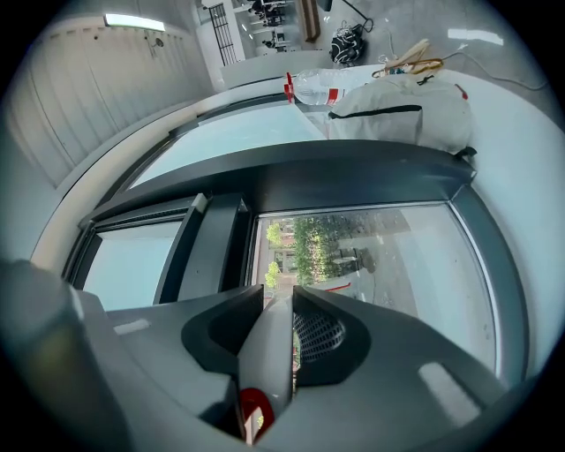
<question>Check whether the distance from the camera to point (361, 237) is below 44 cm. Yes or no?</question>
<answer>yes</answer>
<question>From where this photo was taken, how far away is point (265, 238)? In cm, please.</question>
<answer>28.7 cm</answer>
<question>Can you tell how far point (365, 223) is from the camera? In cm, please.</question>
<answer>27.9 cm</answer>
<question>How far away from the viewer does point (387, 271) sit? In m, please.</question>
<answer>0.220 m</answer>
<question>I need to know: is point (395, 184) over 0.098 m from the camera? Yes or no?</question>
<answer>yes</answer>
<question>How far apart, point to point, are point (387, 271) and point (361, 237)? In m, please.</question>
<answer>0.091 m</answer>
